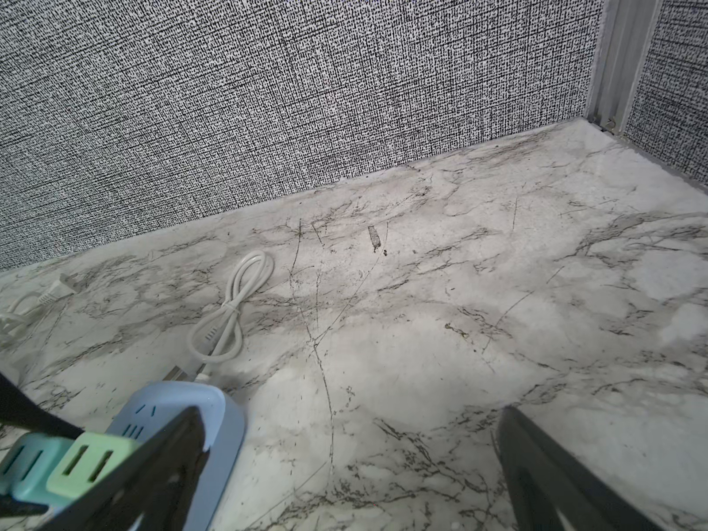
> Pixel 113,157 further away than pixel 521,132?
yes
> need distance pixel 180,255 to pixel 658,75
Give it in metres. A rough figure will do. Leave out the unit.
0.65
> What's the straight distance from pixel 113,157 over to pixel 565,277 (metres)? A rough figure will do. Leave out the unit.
0.64
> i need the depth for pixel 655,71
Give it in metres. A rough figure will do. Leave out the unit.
0.35
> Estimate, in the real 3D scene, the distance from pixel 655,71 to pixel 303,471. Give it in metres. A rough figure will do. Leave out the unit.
0.54
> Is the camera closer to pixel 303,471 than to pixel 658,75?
yes
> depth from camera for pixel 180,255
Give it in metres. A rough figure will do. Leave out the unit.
0.43
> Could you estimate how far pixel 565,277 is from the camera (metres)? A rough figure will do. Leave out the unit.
0.24
